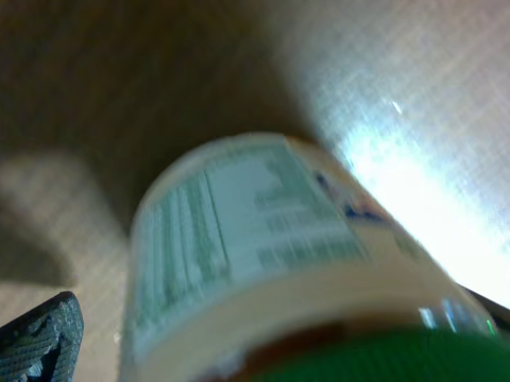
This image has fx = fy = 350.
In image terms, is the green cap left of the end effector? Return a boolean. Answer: False
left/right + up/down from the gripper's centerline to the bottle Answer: Right 0.7 centimeters, up 3.5 centimeters
